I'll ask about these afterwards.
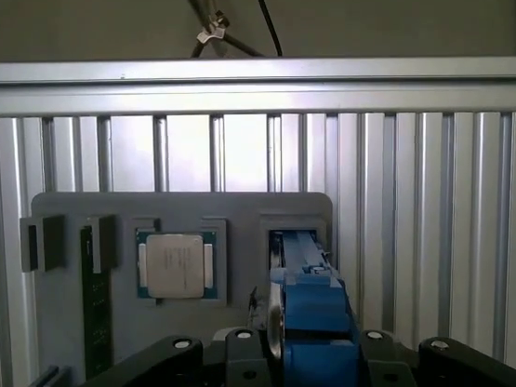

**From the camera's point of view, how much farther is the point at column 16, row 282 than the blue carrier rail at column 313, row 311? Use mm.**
150

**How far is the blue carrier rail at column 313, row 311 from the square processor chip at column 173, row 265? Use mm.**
141

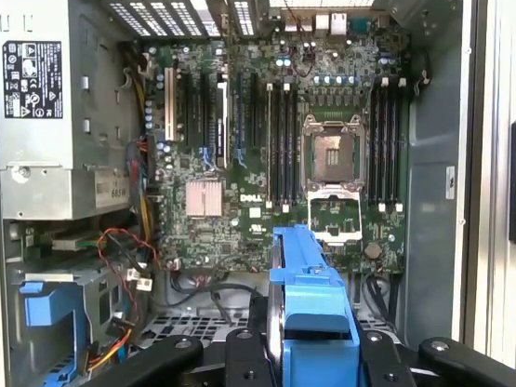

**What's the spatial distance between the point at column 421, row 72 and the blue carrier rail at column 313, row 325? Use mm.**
397

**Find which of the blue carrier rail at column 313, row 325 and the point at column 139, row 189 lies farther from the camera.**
point at column 139, row 189

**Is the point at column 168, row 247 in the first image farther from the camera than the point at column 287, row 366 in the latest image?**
Yes

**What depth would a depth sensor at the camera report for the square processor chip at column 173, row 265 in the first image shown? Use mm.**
237

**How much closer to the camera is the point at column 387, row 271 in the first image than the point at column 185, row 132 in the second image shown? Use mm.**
201

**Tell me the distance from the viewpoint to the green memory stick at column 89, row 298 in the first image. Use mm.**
233

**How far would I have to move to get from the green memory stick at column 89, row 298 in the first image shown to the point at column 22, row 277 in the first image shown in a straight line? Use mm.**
70

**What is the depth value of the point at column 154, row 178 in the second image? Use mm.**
463

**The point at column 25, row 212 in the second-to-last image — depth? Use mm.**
263

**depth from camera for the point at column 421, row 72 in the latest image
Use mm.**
413

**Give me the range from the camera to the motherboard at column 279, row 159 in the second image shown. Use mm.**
451

